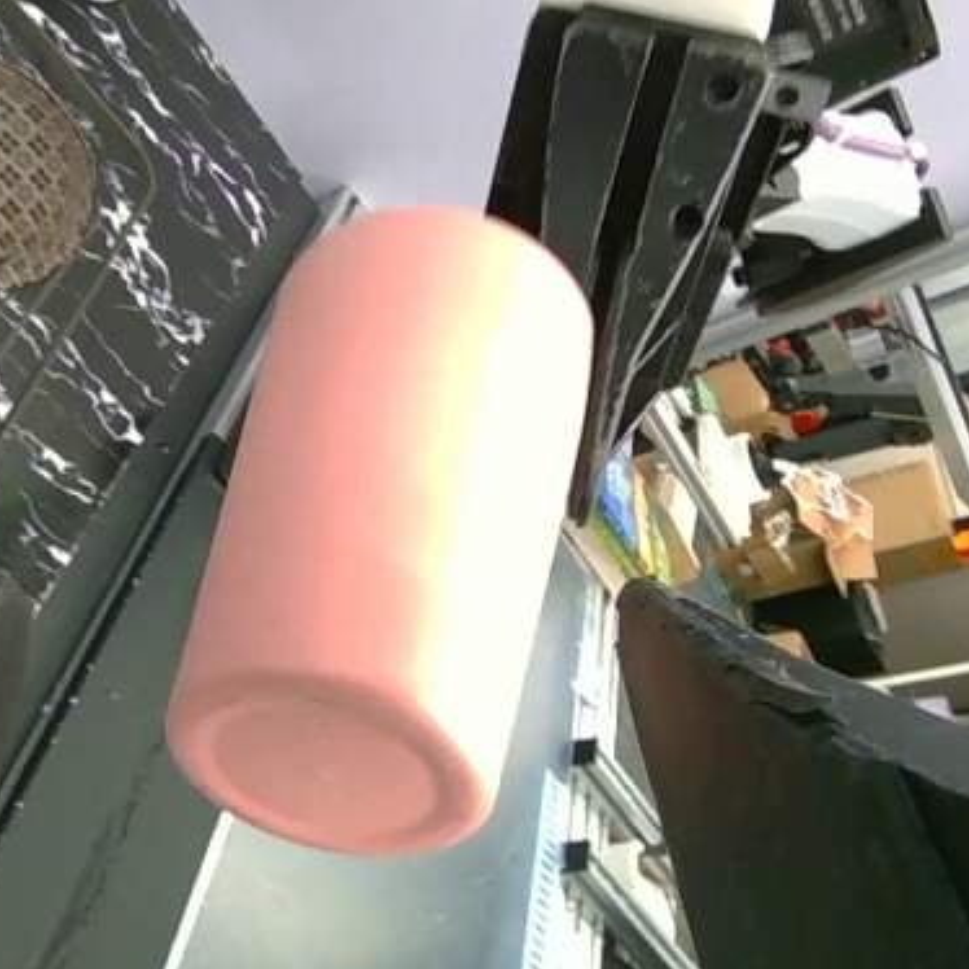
lens-to-pink cup distance: 15.9cm
max dimension of the pink cup: 13.6cm
the pink cup span across: 6.3cm
